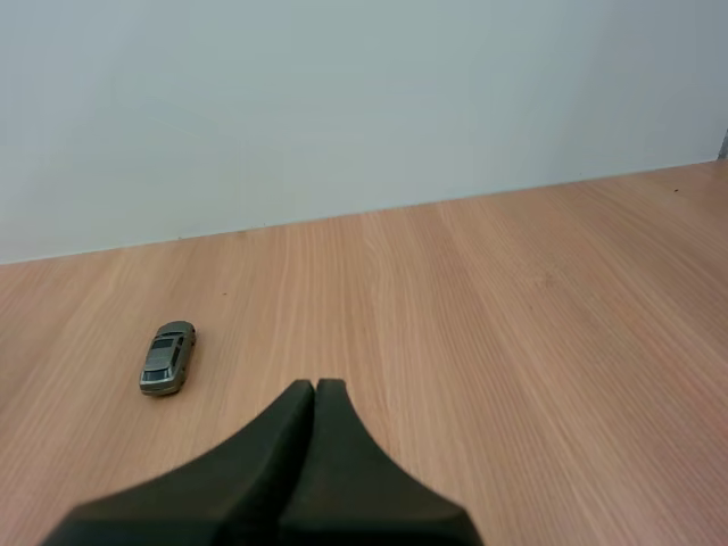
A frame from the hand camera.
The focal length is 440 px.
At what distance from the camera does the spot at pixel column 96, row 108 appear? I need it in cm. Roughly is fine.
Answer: 40 cm
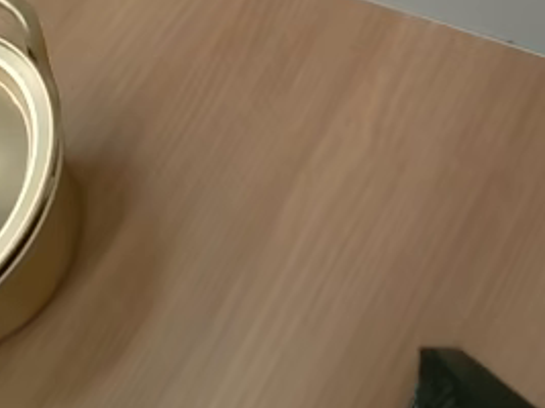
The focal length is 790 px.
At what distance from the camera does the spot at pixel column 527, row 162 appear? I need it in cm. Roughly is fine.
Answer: 39 cm
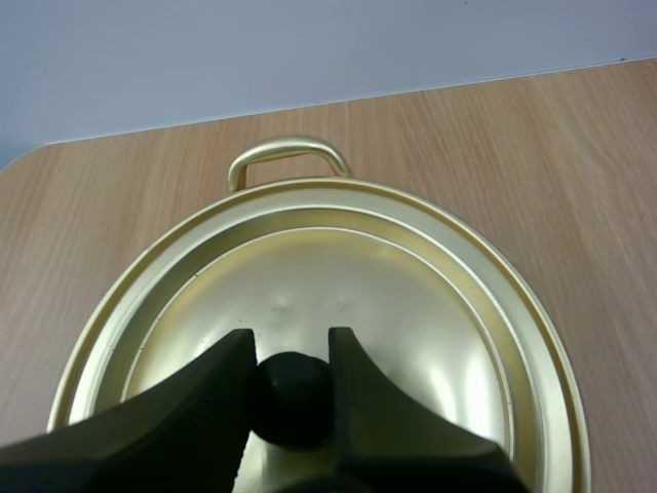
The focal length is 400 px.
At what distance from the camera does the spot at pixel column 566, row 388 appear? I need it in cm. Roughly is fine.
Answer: 12 cm
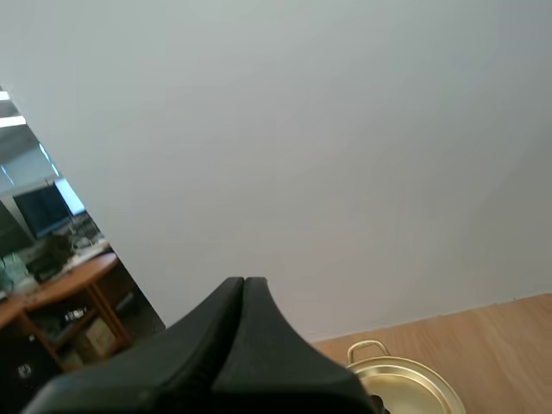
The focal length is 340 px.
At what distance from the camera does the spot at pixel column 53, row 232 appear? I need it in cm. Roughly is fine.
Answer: 265 cm
